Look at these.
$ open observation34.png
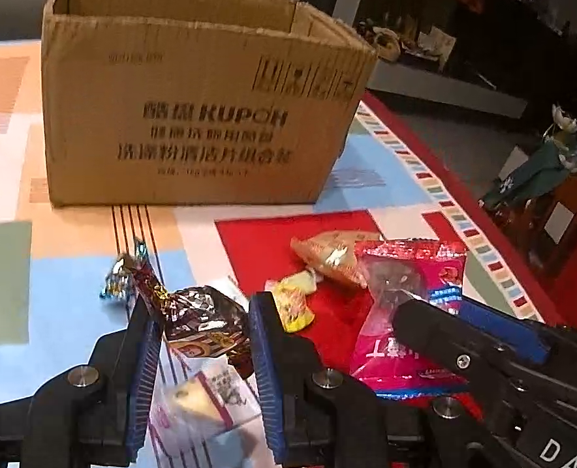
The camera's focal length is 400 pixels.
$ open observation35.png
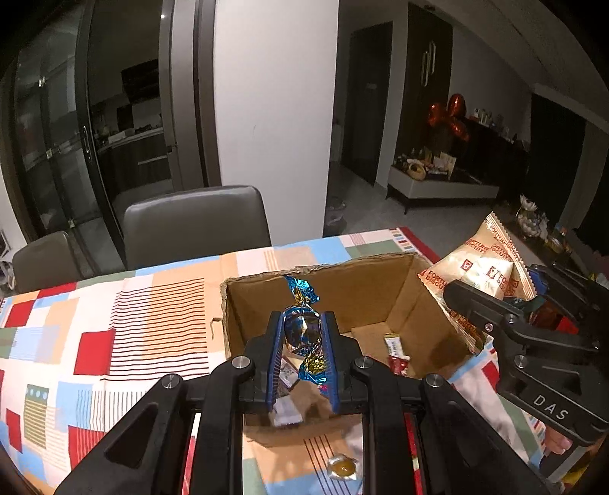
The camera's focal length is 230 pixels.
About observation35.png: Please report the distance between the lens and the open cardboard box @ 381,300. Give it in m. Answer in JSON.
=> {"estimate_m": 0.308}
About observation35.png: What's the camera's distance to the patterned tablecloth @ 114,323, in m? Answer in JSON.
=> {"estimate_m": 0.322}
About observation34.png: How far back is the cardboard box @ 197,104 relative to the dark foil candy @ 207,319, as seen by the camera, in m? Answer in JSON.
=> {"estimate_m": 0.135}
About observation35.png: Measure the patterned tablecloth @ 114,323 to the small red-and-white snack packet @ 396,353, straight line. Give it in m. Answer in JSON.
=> {"estimate_m": 0.486}
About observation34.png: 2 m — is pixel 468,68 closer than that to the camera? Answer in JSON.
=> {"estimate": false}
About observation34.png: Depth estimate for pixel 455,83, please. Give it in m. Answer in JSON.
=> {"estimate_m": 2.504}
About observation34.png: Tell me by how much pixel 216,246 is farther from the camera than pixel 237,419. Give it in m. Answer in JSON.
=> {"estimate_m": 0.094}
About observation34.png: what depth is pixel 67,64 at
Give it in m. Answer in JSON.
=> {"estimate_m": 0.193}
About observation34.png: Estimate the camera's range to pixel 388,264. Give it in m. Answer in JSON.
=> {"estimate_m": 0.176}
